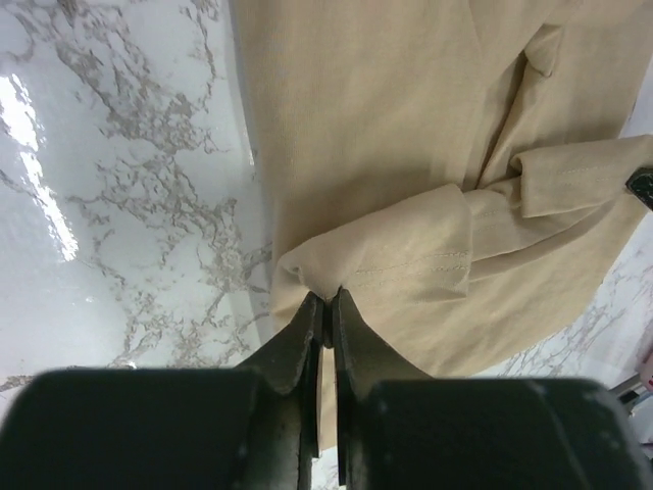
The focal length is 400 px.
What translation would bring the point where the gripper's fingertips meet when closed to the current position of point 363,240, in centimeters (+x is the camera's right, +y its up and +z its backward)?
(1.4, 2.1, -0.2)

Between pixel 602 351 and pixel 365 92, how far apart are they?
44.1cm

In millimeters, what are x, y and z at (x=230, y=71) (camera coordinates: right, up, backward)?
(-35, 61, -138)

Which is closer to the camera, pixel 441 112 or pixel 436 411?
pixel 436 411

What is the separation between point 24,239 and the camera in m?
0.133

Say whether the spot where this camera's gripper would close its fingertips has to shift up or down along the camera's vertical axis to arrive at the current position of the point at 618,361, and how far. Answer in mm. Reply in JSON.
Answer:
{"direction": "down", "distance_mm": 122}

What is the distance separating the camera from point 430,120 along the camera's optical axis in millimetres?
172

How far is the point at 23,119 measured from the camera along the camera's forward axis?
118 mm

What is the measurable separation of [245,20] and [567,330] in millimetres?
376

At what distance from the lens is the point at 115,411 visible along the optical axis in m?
0.032

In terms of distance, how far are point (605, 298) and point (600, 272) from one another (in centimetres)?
12.0

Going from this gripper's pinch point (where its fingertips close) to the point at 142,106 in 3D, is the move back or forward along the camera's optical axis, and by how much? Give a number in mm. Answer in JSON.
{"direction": "back", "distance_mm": 18}

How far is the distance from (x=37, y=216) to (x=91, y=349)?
0.061m

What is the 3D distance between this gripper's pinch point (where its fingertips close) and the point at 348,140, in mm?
63

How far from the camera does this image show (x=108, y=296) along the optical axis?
6.14 inches

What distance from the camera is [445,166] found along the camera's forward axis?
189mm

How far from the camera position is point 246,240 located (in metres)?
0.172

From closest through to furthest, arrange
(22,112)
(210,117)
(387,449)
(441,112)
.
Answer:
(387,449) < (22,112) < (210,117) < (441,112)

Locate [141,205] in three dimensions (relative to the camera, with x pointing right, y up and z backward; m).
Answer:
(-0.070, 0.015, -0.146)

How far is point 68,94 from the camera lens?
0.120m

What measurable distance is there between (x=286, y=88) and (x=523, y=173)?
0.435ft

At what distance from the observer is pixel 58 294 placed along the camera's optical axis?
147 mm

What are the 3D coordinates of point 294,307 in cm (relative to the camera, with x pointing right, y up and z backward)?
(-1.7, -2.7, -17.8)

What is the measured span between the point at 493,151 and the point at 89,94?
0.179 meters

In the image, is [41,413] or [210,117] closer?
[41,413]

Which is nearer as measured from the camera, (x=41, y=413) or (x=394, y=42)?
(x=41, y=413)

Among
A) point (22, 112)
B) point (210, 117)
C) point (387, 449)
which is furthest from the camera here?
point (210, 117)
